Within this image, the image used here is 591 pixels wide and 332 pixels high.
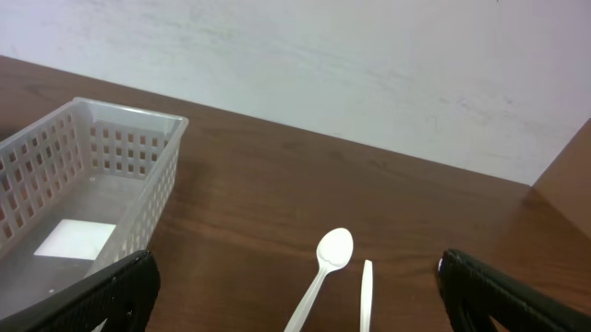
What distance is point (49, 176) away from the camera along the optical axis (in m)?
0.294

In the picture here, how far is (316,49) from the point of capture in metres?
0.544

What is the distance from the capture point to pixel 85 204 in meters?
0.313

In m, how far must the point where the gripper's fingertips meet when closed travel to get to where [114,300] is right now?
0.049

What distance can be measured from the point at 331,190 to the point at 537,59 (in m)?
0.447

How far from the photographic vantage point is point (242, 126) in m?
0.568

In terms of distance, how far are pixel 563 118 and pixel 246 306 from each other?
685 mm

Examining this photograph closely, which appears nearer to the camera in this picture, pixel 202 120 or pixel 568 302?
pixel 568 302

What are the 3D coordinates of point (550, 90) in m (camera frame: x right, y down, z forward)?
(0.482, -0.138, 0.554)

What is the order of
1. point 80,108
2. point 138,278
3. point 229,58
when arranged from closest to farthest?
point 138,278
point 80,108
point 229,58

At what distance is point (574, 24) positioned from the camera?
1.639 ft

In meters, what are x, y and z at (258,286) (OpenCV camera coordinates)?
(-0.033, 0.116, 0.284)

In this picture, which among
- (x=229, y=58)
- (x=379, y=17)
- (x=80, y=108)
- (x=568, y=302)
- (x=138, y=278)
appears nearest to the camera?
(x=138, y=278)

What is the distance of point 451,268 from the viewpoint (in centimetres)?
8.9

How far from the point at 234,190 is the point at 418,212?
281 mm

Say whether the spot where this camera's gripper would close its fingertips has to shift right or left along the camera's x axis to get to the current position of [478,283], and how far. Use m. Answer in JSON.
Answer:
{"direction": "right", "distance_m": 0.048}

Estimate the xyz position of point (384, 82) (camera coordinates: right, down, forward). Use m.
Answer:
(0.174, -0.155, 0.566)

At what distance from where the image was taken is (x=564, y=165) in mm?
597

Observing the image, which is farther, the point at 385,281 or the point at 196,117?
the point at 196,117

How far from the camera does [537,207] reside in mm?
574

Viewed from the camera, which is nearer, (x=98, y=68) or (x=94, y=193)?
(x=94, y=193)

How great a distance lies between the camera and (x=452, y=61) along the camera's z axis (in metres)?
0.539

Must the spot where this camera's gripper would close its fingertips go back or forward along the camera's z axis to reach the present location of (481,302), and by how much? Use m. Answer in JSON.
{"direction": "back", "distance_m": 0.020}

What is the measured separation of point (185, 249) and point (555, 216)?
65.8 cm

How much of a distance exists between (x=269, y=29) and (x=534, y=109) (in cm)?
52.7

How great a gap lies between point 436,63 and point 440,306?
1.374 feet

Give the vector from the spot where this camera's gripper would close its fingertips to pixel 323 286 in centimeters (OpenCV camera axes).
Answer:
(3.1, 8.8, 20.7)
